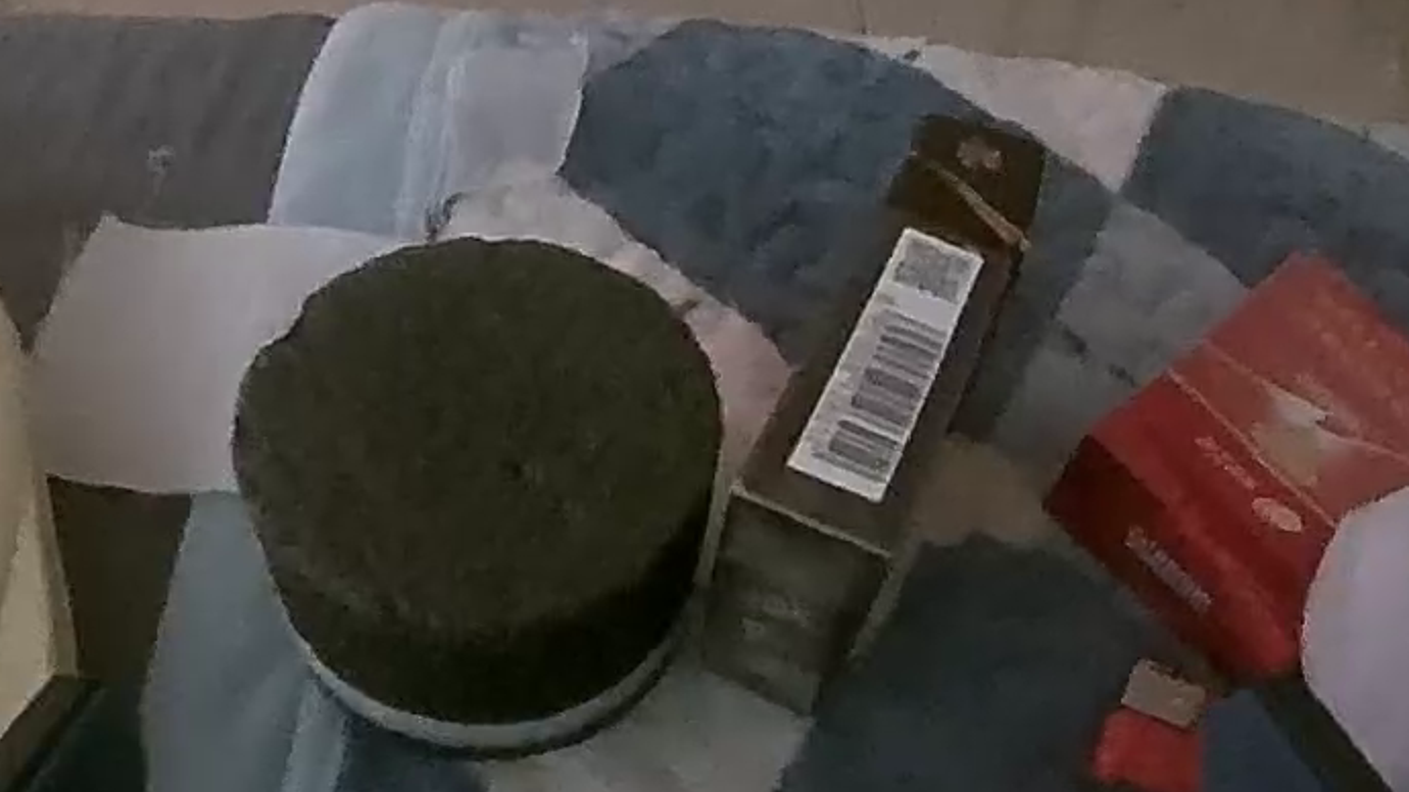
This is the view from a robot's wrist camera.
From the large red box near (1309,407), in which camera directions and by how much does the dark round cushion near (480,443) lie? Left/right, up/down, forward/back please. [mm] Use signs: + is right and up and forward. (-147, -1, -49)
Assess: is the dark round cushion near (480,443) narrow enough for a finger spread of 26 mm? No.
